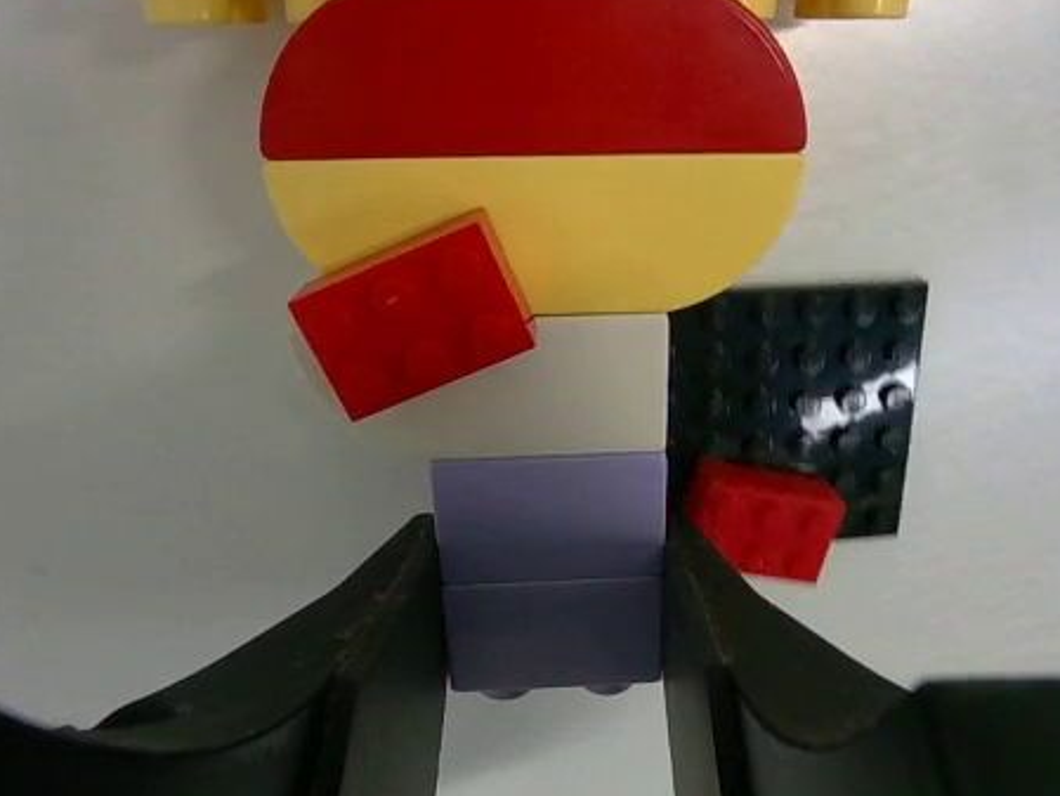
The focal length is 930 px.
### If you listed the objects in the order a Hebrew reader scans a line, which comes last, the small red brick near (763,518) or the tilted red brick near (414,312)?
the tilted red brick

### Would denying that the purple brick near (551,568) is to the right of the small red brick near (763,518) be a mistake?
no

